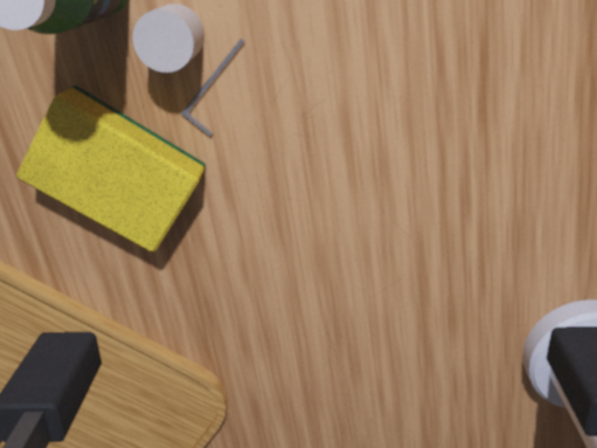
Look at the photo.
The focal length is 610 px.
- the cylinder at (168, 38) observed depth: 34.9 centimetres
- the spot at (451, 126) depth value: 40.2 centimetres
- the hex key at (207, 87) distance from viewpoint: 39.3 centimetres
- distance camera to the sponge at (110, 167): 38.8 centimetres
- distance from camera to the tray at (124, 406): 50.3 centimetres
